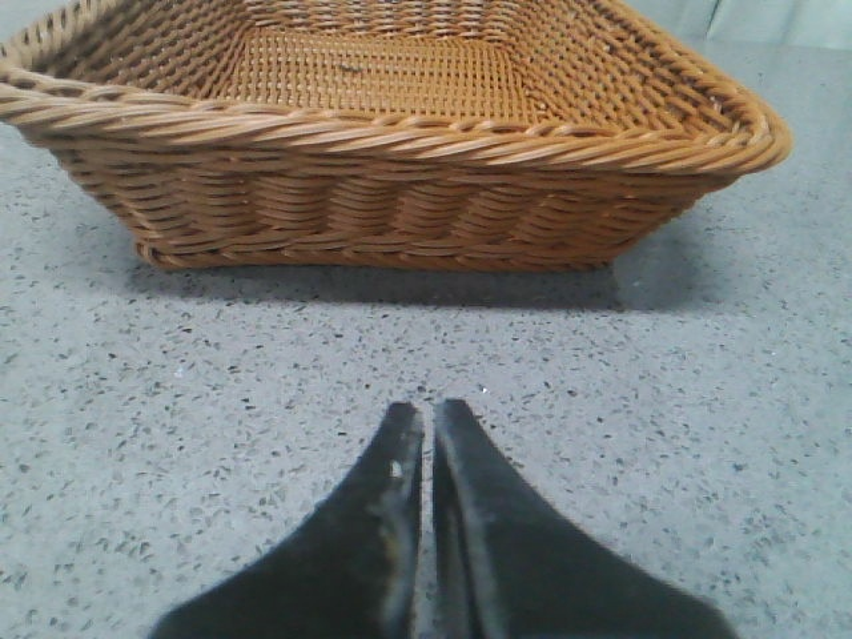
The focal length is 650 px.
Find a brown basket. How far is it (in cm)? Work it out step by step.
Location: (388, 187)
Endpoints: (21, 135), (790, 135)
Size in pixels = 790 - 21 = 769 px
Physical size ~ 21.6 cm
Depth = focal length * physical size / size in pixels = 650 * 21.6 / 769 = 18.3 cm
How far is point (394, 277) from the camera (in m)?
0.235
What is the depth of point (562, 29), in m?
0.369
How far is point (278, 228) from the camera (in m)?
0.209
